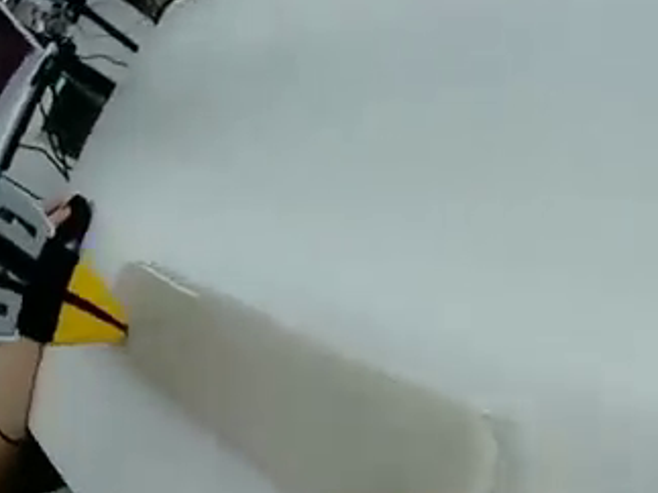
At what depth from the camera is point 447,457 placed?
11.4 centimetres

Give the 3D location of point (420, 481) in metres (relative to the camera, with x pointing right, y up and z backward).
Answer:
(0.026, -0.070, -0.113)

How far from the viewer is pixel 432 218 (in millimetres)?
179

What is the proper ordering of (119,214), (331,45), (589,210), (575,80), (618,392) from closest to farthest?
(618,392), (589,210), (575,80), (331,45), (119,214)

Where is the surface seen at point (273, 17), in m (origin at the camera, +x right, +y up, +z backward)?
(-0.054, 0.203, -0.341)

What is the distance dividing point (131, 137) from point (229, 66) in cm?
13.7

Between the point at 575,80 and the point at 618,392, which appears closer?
the point at 618,392

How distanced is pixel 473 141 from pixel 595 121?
0.06m

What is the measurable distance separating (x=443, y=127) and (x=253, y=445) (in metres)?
0.16

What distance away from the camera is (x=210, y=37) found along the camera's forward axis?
39.8cm

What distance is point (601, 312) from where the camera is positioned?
0.13 meters

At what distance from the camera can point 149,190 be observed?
329mm

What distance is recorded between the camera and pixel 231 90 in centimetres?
31.9

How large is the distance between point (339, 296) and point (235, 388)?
0.06 metres

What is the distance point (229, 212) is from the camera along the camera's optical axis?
0.26 metres

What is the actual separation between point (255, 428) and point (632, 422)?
0.459 feet

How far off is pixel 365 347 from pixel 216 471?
104 mm

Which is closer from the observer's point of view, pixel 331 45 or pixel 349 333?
pixel 349 333

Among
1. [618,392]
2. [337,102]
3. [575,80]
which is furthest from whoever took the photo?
[337,102]

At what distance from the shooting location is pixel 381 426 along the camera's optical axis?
5.05 inches

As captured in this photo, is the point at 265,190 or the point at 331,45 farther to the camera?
the point at 331,45

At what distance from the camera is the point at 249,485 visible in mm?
179

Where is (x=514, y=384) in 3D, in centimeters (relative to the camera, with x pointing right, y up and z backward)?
(6.5, -4.7, -13.6)
